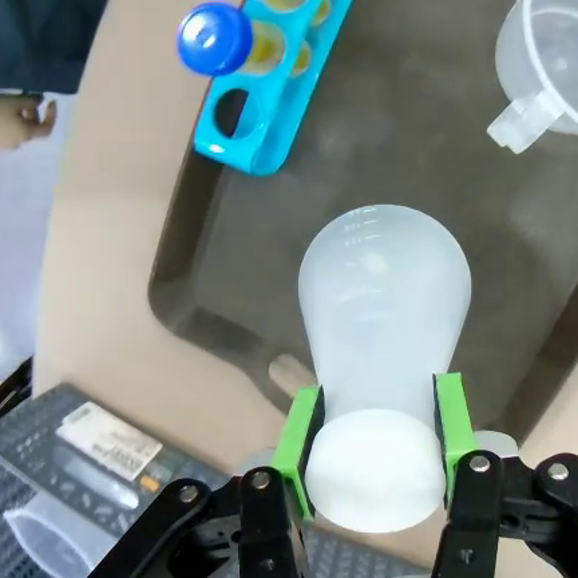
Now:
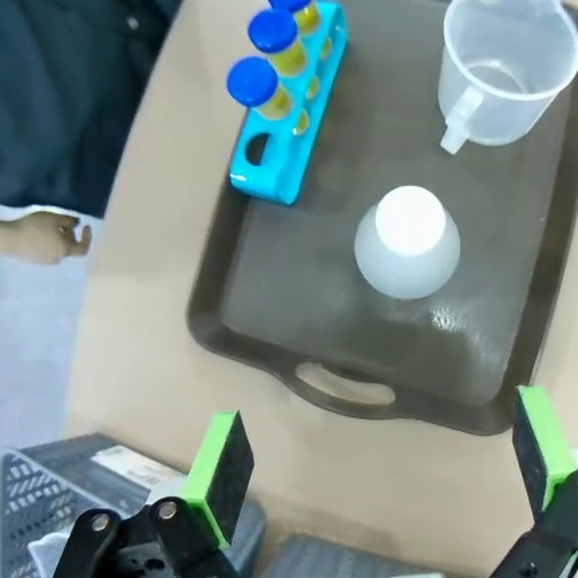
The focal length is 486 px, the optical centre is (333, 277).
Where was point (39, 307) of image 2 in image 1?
[39, 155]
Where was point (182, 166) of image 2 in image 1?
[146, 97]
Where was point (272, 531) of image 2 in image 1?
hidden
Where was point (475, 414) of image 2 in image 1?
hidden
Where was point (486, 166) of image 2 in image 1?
[544, 157]
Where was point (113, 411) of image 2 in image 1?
[81, 364]
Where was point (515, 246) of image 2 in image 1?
[556, 267]
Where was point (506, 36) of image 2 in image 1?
out of view
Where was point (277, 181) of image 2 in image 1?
[255, 160]
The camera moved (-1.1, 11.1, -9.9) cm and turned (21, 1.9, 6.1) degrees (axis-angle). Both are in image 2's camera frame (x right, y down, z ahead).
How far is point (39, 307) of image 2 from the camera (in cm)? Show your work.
In image 1: (39, 155)
Lens distortion: too large to triangulate
Depth by eye ≈ 148.5 cm
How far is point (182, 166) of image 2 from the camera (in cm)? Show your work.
In image 1: (146, 97)
Lens distortion: too large to triangulate
Depth by eye ≈ 43.5 cm
